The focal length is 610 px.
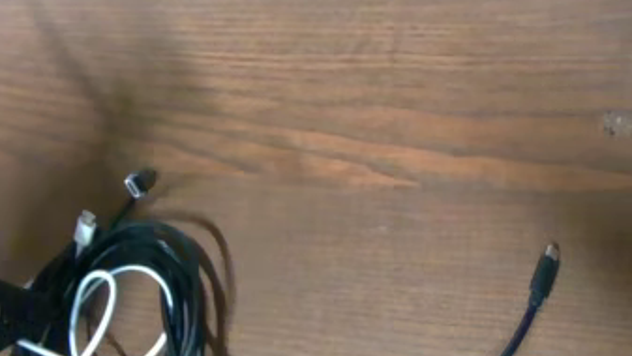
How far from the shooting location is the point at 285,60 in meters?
0.414

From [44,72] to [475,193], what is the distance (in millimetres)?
339

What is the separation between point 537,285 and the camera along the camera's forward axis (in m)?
0.298

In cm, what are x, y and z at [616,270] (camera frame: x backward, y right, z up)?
(-28.9, 15.1, -4.7)

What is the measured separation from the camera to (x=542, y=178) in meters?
0.322

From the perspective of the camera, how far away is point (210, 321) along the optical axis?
35.2 cm

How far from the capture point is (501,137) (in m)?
0.340

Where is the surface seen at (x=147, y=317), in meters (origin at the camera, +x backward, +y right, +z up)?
(-0.367, -0.098, -0.082)

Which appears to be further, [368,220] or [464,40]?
[464,40]

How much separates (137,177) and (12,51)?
18.7cm

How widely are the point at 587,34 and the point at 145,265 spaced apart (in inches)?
11.55

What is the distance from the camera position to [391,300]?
0.322m

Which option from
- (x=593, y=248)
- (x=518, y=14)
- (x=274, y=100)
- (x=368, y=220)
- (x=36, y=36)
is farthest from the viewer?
(x=36, y=36)

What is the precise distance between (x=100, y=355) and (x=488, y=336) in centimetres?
22.4

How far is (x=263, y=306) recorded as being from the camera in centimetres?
34.5

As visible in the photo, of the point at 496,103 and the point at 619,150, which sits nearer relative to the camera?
the point at 619,150

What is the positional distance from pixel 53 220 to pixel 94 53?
132 mm

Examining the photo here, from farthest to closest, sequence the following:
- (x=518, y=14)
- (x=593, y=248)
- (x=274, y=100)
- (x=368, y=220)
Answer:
1. (x=274, y=100)
2. (x=518, y=14)
3. (x=368, y=220)
4. (x=593, y=248)

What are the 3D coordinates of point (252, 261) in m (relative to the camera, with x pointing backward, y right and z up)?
(-0.360, -0.036, -0.049)

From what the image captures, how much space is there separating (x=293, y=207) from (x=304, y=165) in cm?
2.7

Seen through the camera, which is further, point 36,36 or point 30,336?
point 36,36

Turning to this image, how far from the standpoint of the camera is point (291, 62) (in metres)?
0.412

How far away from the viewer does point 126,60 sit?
0.461 metres
